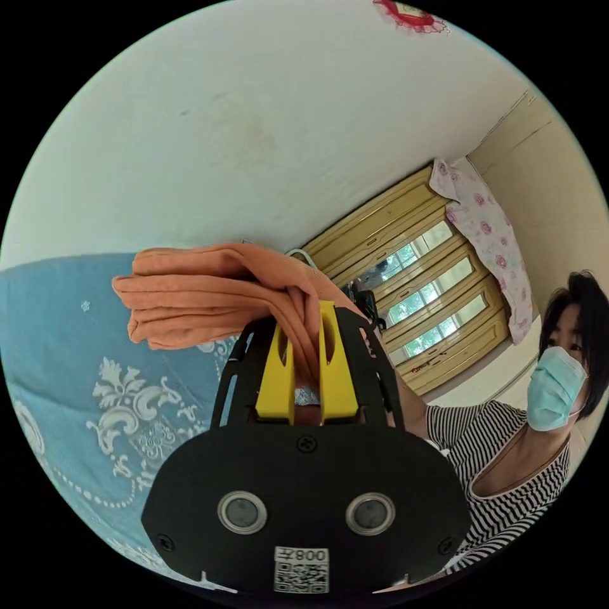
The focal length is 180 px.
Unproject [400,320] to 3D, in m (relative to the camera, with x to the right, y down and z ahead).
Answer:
(0.994, 0.107, 1.702)

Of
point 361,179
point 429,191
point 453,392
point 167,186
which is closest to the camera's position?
point 167,186

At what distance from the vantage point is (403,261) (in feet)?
5.12

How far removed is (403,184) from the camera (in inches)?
53.85

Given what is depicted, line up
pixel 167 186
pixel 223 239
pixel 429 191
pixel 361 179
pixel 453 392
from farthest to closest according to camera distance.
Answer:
1. pixel 453 392
2. pixel 429 191
3. pixel 361 179
4. pixel 223 239
5. pixel 167 186

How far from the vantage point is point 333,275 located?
1752mm

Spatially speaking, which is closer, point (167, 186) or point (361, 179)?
point (167, 186)

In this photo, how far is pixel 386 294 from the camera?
1.67 metres

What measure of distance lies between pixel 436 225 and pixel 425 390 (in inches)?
74.08

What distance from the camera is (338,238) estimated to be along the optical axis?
1.68 metres

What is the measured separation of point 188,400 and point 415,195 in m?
2.23

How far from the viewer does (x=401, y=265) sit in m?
1.57

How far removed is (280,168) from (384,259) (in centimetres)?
131.7

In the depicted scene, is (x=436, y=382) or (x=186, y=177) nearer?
(x=186, y=177)

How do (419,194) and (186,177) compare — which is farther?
(419,194)

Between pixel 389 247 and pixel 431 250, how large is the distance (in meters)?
0.45

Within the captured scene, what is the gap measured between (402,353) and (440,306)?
666 millimetres

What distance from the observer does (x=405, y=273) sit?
1567mm

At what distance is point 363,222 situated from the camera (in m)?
1.57

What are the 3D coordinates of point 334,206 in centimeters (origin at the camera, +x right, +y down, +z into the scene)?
(22.7, -80.5, 124.4)

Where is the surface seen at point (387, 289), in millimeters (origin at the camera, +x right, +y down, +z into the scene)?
(821, -201, 1654)

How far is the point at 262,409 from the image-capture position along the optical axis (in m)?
0.06

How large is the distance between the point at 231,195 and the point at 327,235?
1270 mm
